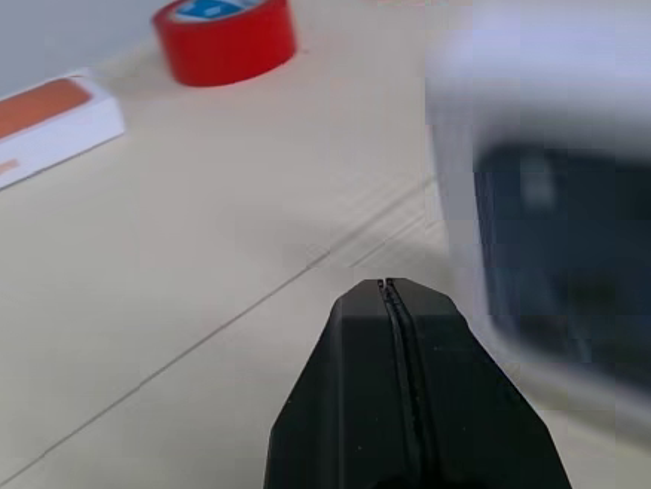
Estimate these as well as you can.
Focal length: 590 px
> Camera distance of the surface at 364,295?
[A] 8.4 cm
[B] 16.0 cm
A
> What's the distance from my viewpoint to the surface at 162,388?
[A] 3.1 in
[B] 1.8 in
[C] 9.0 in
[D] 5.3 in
C
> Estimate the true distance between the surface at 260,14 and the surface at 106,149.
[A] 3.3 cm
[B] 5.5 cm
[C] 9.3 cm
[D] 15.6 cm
D
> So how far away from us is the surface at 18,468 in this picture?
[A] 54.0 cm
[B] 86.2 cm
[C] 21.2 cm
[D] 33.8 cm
C
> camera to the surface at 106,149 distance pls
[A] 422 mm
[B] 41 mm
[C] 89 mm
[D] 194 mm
A
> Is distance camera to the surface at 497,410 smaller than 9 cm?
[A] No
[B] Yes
B
